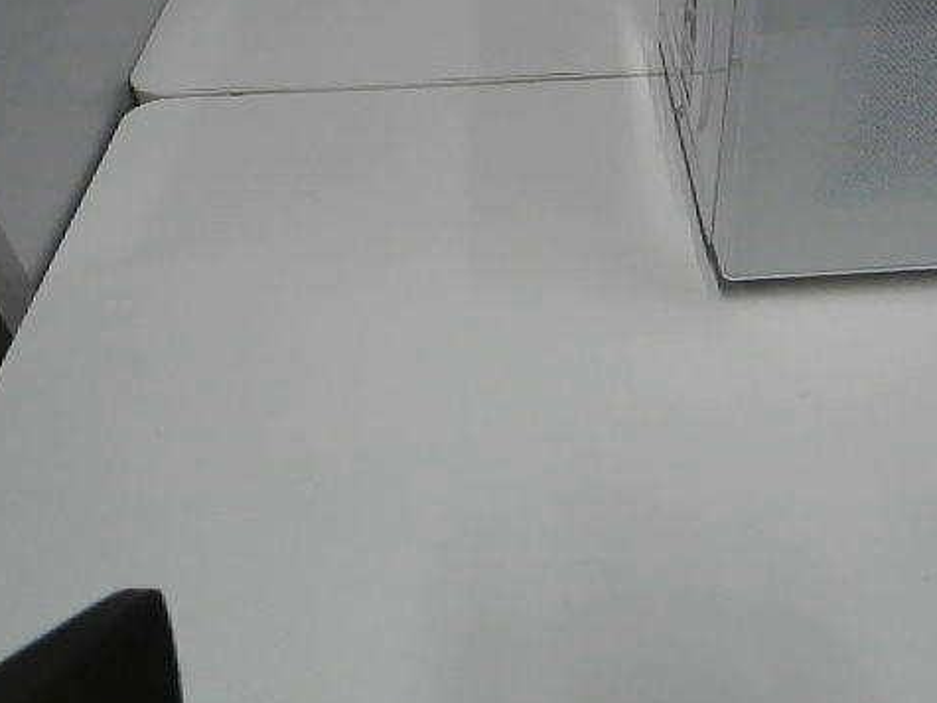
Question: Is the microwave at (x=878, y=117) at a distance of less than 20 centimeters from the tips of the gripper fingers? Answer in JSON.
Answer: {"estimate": false}

